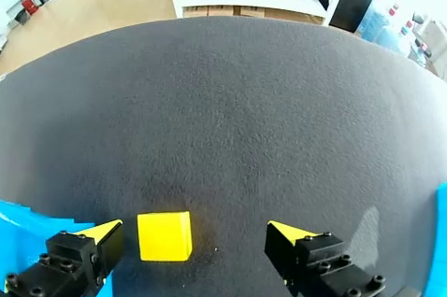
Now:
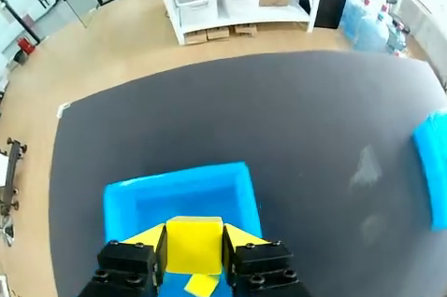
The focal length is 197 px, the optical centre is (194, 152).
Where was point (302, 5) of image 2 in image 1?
[320, 0]
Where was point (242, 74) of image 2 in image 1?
[177, 41]
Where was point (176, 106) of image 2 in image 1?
[74, 86]
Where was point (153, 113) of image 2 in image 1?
[52, 94]
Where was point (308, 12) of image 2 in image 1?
[325, 7]
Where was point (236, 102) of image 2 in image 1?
[147, 84]
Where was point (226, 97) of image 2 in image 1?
[137, 76]
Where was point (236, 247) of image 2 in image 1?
on the gripper
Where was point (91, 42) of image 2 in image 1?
[90, 7]
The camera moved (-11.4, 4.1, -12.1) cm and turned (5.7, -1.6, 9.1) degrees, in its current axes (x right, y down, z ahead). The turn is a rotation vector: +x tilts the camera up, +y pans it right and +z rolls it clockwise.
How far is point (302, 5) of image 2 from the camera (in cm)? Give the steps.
In image 1: (320, 0)
Lens distortion: too large to triangulate
Depth by eye ≈ 112.4 cm
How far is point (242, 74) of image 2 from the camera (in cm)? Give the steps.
In image 1: (177, 41)
Lens distortion: too large to triangulate
Depth by eye ≈ 31.9 cm
